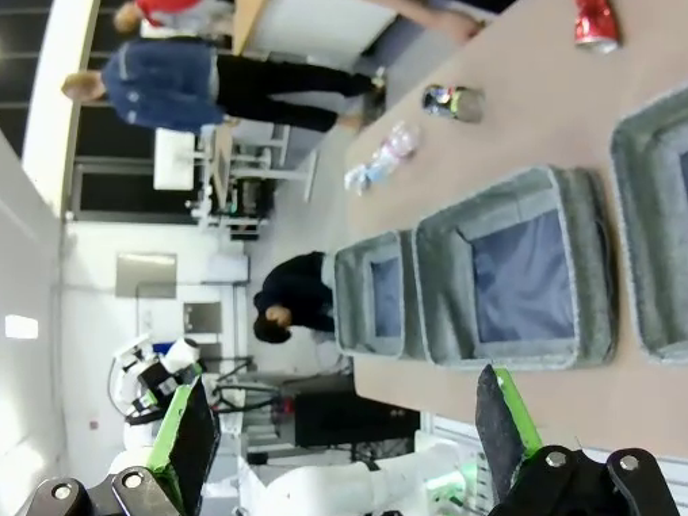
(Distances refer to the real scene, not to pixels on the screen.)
Going straight from the point at (113, 153) to the point at (159, 272) covers 1.79 meters.
The z-distance from the camera to the point at (570, 29) is 0.54 meters.
The point at (46, 366) lies at a distance from the point at (576, 268) of about 5.69 meters.
The point at (576, 268) sits 0.47 meters from the camera.
